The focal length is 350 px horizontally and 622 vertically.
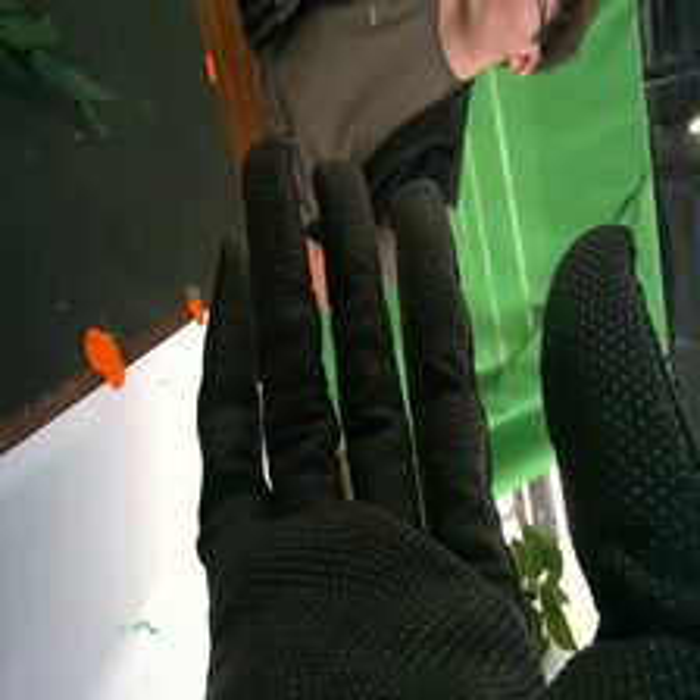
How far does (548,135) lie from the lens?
1.353m

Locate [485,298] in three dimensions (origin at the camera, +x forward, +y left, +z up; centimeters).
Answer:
(141.9, -53.3, 11.1)

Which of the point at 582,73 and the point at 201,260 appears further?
the point at 582,73

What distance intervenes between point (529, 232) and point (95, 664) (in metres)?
1.509

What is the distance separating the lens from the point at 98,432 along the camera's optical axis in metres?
0.174

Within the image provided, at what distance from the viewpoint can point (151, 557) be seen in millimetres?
190

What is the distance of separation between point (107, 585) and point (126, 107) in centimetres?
17.6

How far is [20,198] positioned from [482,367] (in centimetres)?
145.1

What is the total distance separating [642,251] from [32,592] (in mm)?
1770

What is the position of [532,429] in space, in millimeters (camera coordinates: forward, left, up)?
(1440, -735, -189)

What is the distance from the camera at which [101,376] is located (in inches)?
7.15

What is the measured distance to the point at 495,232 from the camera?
1.396 m

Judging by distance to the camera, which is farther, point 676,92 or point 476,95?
point 676,92

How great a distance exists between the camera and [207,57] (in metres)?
0.366

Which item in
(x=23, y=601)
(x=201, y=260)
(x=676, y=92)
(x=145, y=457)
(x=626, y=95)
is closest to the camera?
(x=23, y=601)

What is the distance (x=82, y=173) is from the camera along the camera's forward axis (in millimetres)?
195

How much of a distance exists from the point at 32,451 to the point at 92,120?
12.0 centimetres

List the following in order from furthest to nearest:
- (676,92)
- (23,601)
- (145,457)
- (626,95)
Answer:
(676,92) > (626,95) > (145,457) > (23,601)

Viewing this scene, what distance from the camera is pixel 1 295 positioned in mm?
146

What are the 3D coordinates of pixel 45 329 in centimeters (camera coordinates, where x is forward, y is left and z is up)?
(16.0, 14.1, 0.5)

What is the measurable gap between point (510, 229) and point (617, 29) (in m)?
0.554

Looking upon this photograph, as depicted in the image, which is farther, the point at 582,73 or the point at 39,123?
the point at 582,73

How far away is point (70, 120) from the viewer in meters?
0.194
